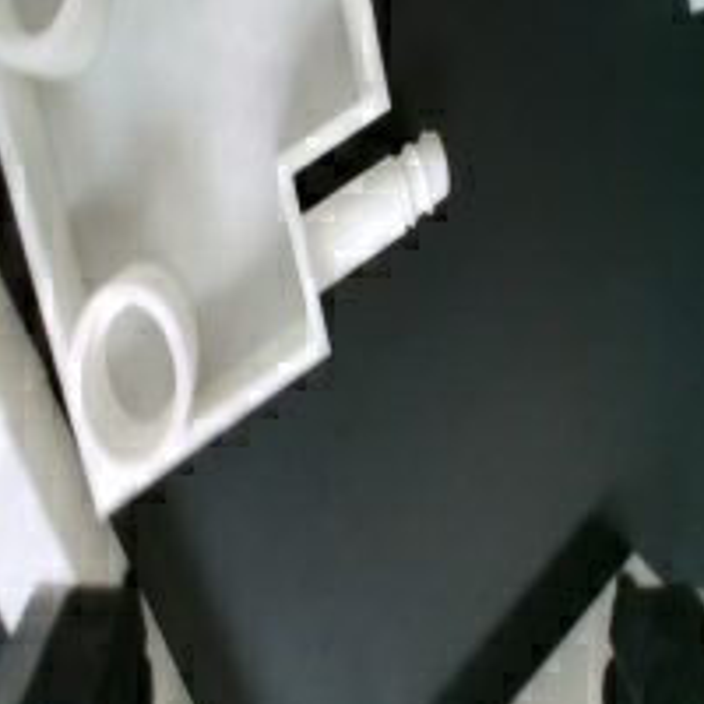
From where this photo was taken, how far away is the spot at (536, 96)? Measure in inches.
About 7.7 in
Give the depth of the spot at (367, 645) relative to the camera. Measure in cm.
About 20.8 cm
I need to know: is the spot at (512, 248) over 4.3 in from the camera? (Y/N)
Y
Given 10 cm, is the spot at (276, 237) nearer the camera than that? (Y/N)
N
